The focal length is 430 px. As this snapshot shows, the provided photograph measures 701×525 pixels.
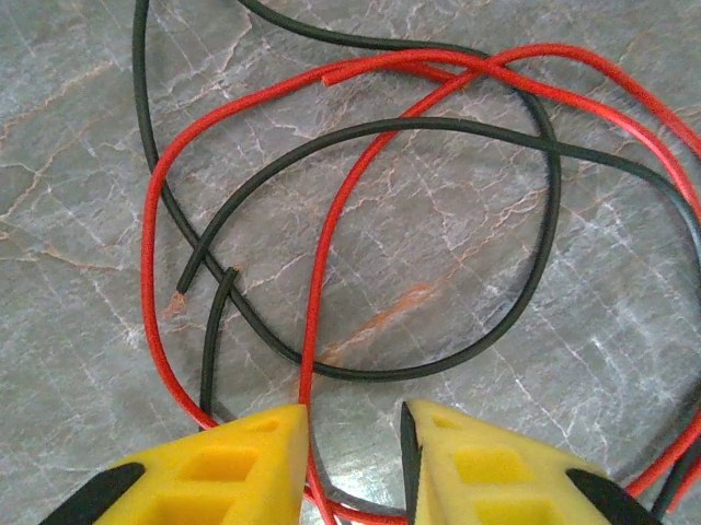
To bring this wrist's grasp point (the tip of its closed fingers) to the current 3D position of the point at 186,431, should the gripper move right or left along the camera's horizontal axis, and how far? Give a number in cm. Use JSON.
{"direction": "left", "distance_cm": 4.8}

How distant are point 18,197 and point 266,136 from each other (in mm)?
74

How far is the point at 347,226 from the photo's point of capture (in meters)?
0.127

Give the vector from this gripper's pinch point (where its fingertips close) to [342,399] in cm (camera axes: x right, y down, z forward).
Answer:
(-0.2, 0.6, 3.4)

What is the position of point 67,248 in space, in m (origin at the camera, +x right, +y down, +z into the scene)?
(-0.081, -0.004, 0.125)

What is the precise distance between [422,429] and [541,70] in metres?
0.112

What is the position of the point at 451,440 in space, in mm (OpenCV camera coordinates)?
(18, 30, 72)

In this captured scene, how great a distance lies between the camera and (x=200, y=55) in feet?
0.410

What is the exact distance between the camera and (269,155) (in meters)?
0.126

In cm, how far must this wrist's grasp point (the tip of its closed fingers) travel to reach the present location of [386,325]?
4.0

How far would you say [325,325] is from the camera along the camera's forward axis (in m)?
0.127

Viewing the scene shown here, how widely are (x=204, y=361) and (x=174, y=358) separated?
0.033 ft

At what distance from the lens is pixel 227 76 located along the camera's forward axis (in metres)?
0.125

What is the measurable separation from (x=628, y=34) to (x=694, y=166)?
0.045 m

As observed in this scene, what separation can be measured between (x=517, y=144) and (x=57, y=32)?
0.452 ft

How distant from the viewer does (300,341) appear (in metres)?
0.127

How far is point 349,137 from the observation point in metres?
0.118

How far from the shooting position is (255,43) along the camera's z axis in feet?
0.412

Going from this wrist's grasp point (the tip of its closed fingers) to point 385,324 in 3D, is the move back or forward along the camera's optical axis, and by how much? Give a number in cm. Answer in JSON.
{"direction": "forward", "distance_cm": 3.4}

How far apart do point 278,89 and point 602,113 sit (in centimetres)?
9.5

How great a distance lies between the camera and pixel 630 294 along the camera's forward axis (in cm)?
13.0

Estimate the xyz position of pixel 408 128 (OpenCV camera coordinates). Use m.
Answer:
(0.018, -0.039, 0.123)
